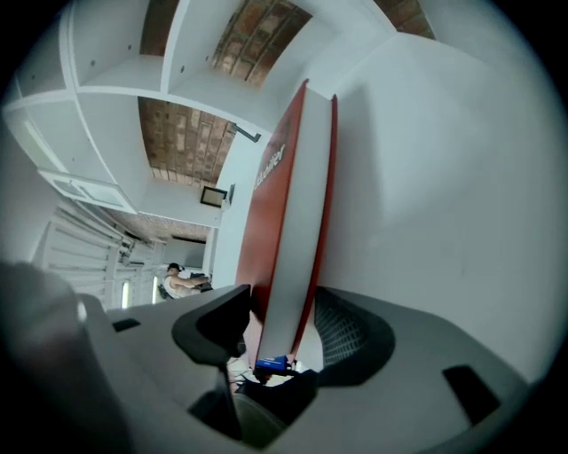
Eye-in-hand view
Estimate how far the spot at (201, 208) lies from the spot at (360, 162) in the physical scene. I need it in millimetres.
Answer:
888 millimetres
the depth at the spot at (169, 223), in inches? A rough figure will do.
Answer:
64 inches
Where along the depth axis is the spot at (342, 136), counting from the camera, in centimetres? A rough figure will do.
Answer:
13 centimetres
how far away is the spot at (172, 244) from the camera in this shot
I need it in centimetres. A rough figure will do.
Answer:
221 centimetres
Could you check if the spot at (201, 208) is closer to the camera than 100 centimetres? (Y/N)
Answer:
Y
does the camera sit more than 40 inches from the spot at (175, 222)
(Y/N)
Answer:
Y
